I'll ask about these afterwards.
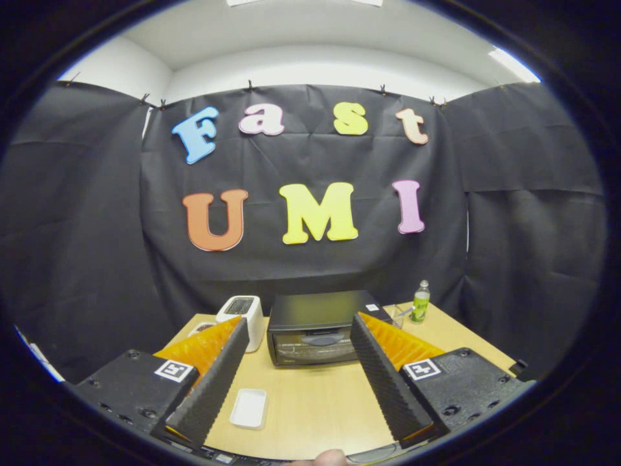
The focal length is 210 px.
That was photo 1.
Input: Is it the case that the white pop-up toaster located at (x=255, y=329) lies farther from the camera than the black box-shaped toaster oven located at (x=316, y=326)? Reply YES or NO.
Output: YES
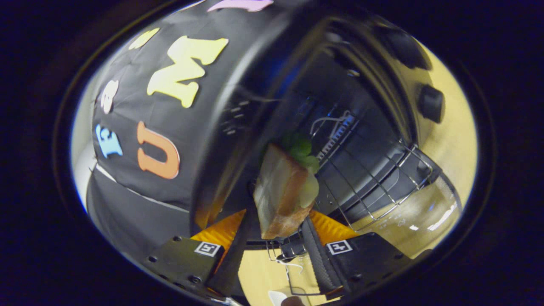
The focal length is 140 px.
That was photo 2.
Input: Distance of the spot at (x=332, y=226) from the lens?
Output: around 86 mm
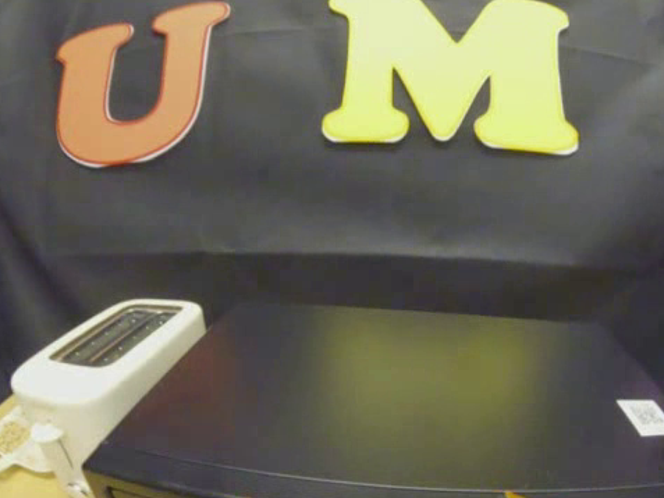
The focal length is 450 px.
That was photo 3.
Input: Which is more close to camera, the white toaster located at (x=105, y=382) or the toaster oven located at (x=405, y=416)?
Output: the toaster oven
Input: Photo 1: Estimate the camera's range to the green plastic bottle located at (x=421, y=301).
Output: around 643 mm
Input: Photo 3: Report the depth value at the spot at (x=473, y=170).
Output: around 553 mm
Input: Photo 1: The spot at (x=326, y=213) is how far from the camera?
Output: around 952 mm
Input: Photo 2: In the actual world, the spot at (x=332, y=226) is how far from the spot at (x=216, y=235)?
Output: around 89 mm
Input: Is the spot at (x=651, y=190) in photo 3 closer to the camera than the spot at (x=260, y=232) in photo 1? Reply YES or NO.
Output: YES
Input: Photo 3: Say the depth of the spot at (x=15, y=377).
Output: around 290 mm
